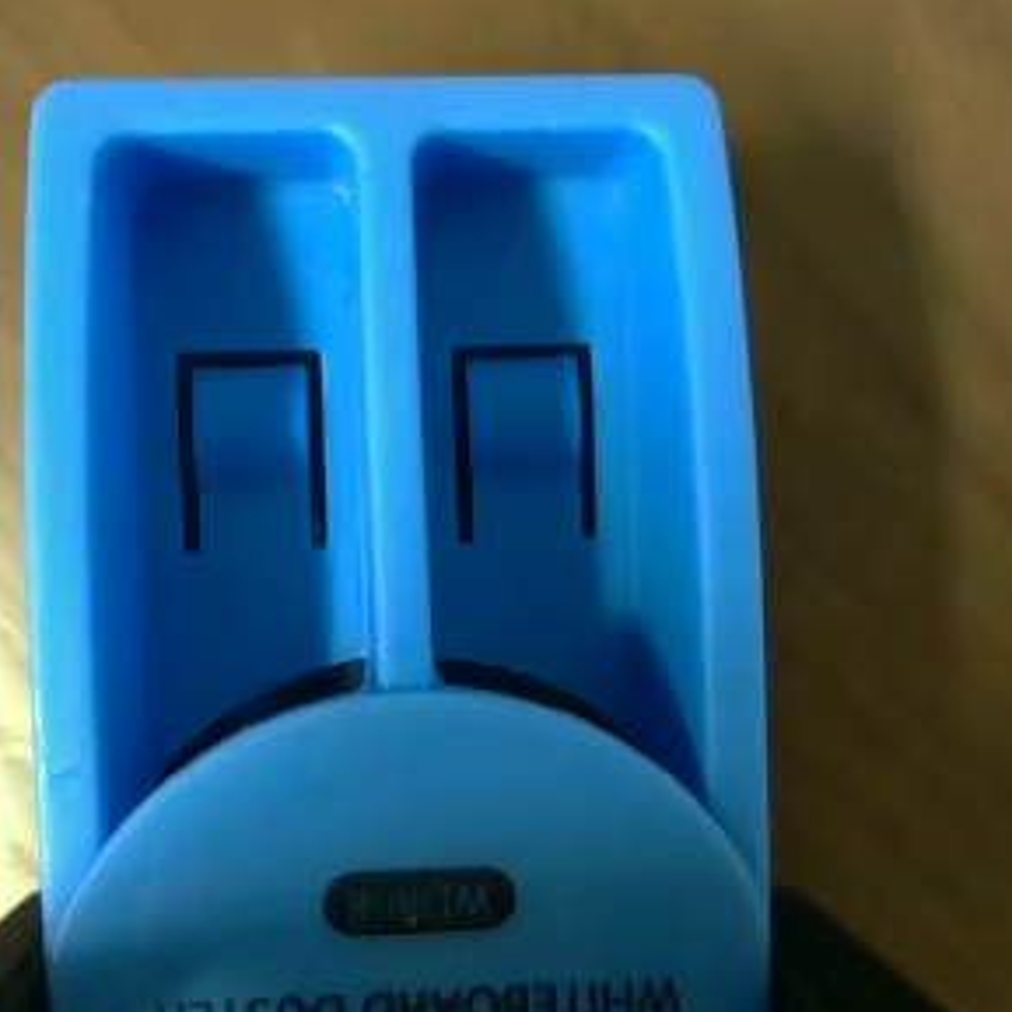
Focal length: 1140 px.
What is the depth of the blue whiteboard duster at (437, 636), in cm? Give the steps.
Real span: about 5.2 cm
Edges: (34, 645), (759, 630)
Span in pixels = sqrt((759 - 34)^2 + (645 - 630)^2) = 725 px
Distance = focal length * real span / span in pixels = 1140 * 5.2 / 725 = 8.2 cm
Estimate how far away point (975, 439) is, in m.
0.12
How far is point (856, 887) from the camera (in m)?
0.12
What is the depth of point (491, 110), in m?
0.09
